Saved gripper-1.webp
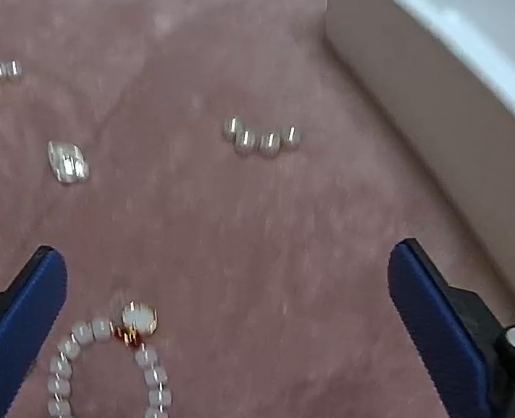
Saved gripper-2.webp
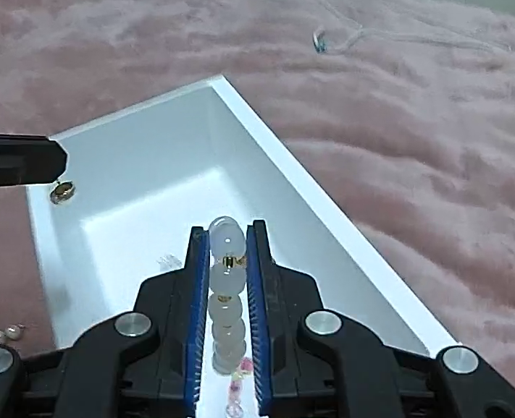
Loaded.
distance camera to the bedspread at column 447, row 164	0.410 m
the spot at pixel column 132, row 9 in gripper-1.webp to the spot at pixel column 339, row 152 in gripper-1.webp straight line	0.211 m
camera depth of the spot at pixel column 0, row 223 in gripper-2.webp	0.388 m
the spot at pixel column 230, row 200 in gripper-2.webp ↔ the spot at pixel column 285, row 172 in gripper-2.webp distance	0.129 m
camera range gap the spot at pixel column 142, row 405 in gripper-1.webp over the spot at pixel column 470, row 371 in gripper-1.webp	0.117 m
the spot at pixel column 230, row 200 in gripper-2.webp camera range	0.414 m
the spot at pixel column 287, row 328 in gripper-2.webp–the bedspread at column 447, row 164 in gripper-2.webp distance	0.380 m
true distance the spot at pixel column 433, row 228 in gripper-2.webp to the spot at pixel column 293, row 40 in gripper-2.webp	0.332 m
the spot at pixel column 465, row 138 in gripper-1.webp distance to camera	0.215 m
